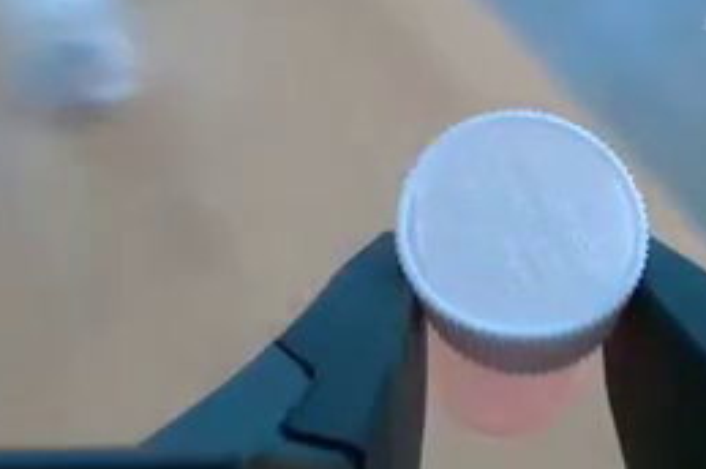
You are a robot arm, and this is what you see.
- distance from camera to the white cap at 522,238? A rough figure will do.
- 9 centimeters
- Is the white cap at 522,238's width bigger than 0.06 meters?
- nope
